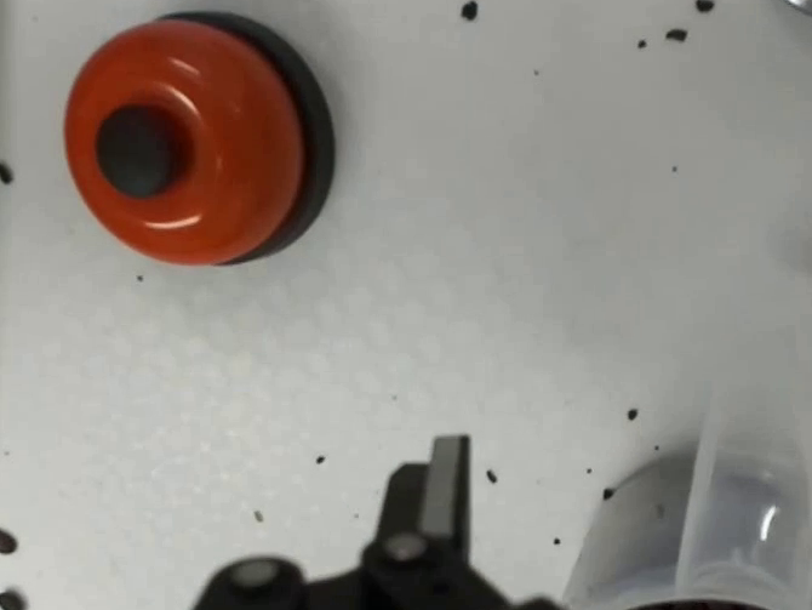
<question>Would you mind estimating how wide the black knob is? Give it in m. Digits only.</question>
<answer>0.022</answer>
